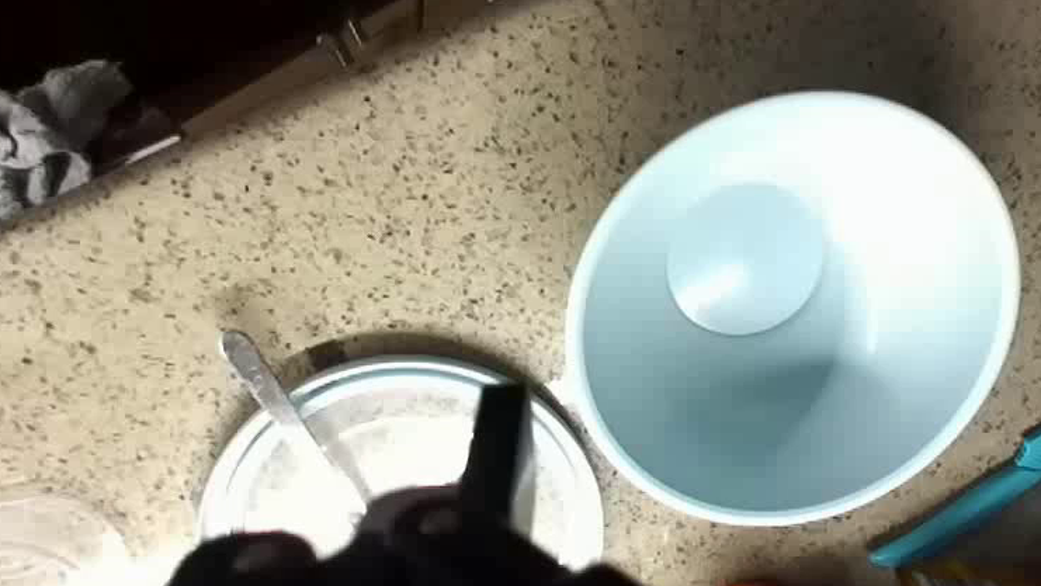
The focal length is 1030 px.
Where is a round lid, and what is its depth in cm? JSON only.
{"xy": [385, 406], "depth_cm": 47.5}
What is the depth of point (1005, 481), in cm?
54.5
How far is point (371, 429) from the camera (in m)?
0.479
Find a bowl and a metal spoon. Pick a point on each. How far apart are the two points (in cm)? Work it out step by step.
Bowl: at (797, 283), depth: about 48.4 cm
Metal spoon: at (242, 353), depth: about 44.0 cm
Gap in the image plane: about 24.6 cm
Depth gap = 48.4 - 44.0 = 4.4 cm
Distance = sqrt(gap in the image plane^2 + depth gap^2) = sqrt(24.6^2 + 4.4^2) = 25.0 cm
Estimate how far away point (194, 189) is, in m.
0.423
